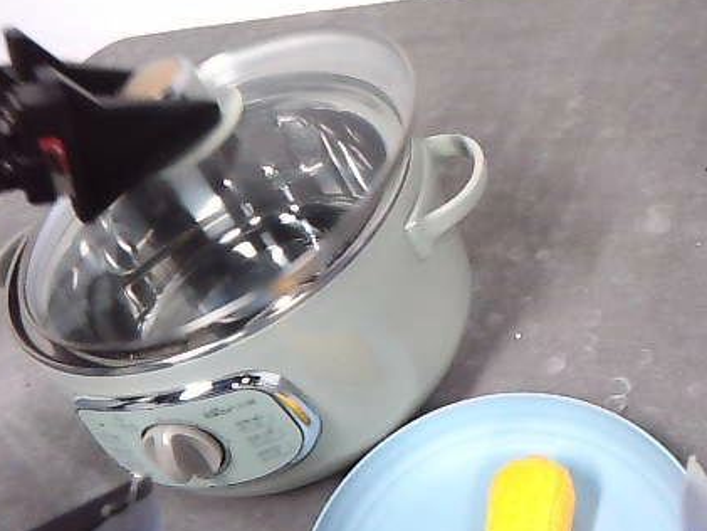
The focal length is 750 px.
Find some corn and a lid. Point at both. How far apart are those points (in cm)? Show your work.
Corn: at (531, 503), depth ≈ 34.6 cm
Lid: at (224, 236), depth ≈ 51.5 cm
Offset across the image ≈ 23.7 cm
Depth offset = 51.5 - 34.6 = 16.9 cm
Straight-line distance = sqrt(offset across the image^2 + depth offset^2) = sqrt(23.7^2 + 16.9^2) = 29.1 cm
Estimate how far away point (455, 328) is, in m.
0.43
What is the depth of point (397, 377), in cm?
39.8
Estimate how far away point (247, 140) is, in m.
0.49
